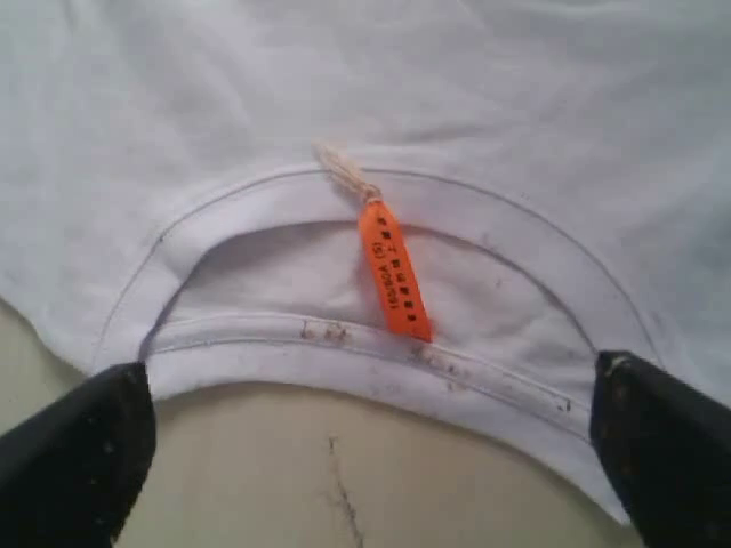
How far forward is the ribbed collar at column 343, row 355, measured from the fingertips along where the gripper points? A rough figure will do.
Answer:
8cm
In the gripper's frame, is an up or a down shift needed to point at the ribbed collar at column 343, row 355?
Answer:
down
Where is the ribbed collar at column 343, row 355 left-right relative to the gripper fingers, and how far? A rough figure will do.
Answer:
1cm to the left
